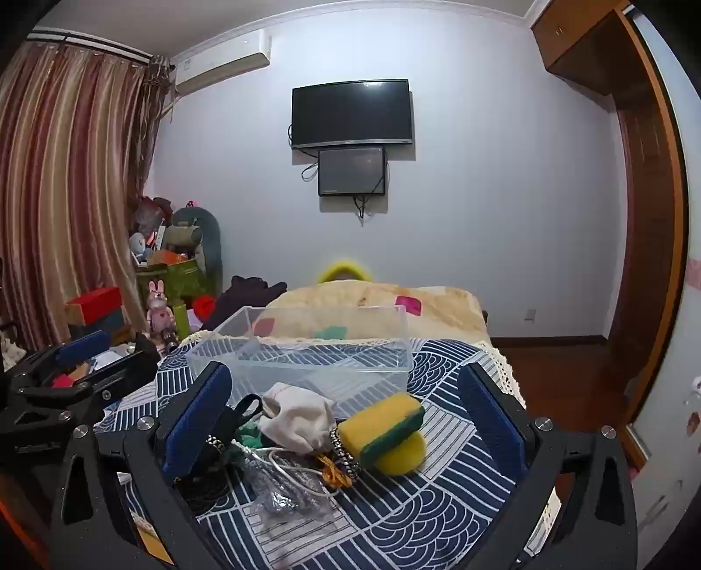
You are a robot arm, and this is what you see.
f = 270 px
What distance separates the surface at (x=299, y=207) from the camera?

Approximately 64.8 in.

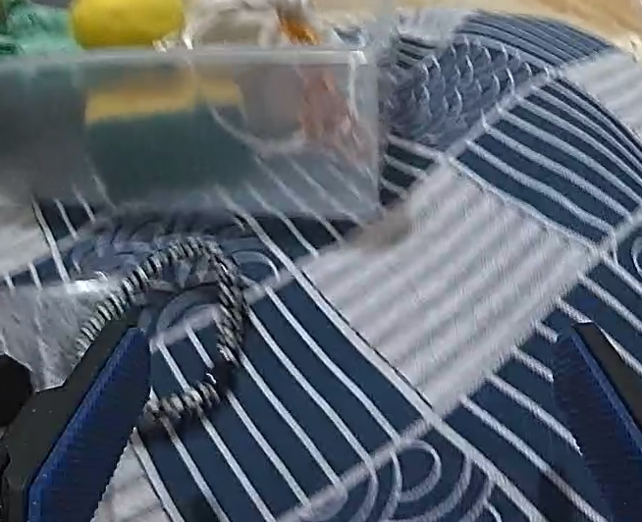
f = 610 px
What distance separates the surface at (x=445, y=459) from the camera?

Approximately 6.1 in.

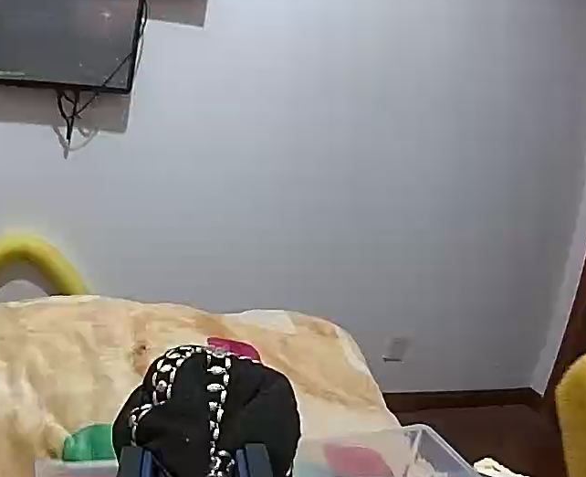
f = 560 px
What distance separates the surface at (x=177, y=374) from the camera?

Approximately 5.0 in.

